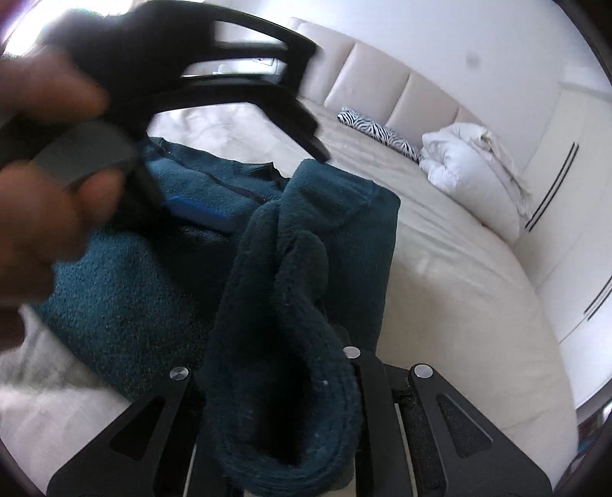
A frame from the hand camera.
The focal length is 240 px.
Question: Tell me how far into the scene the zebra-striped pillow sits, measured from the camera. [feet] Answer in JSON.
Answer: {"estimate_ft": 4.2}

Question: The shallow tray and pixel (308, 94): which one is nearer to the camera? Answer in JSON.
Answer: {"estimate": null}

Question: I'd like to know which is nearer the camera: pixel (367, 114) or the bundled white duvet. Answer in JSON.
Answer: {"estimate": "bundled white duvet"}

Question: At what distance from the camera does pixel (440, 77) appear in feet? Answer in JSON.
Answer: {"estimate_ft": 4.0}

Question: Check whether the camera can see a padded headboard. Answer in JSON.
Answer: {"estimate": true}

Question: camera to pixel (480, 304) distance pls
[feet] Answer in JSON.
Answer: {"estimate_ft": 1.1}

